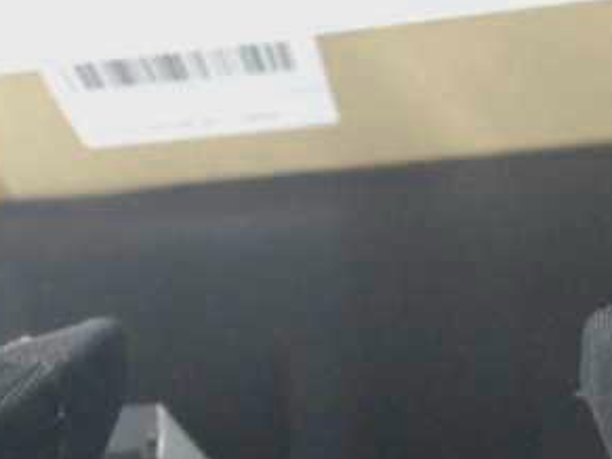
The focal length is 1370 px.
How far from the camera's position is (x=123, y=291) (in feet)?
1.238

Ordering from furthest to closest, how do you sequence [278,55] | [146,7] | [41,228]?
[41,228] > [278,55] > [146,7]

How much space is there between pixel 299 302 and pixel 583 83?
0.306ft

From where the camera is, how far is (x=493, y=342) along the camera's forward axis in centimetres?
35.0

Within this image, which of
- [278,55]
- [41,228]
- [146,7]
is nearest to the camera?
[146,7]

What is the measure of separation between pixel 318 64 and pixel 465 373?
0.087 m

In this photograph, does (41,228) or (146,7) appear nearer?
(146,7)

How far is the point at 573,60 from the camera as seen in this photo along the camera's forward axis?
0.340 m

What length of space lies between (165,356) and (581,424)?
111 millimetres

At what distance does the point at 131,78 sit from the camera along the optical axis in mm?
346

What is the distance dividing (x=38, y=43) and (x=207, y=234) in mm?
100

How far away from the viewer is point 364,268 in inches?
14.45

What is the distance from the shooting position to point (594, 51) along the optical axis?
0.337 meters

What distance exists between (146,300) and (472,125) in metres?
0.100

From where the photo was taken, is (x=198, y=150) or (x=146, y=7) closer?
(x=146, y=7)

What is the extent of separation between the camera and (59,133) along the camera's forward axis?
36.7cm

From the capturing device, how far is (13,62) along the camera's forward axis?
11.80 inches

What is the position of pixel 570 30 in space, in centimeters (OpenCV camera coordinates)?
(6.3, -4.8, 33.0)

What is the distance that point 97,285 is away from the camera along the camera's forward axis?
14.94 inches

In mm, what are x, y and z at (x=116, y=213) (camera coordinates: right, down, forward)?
(-54, -4, 389)

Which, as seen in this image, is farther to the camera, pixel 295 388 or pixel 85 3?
pixel 295 388

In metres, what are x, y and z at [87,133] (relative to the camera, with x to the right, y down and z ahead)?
(-0.058, -0.025, 0.367)

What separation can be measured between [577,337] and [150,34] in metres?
0.135
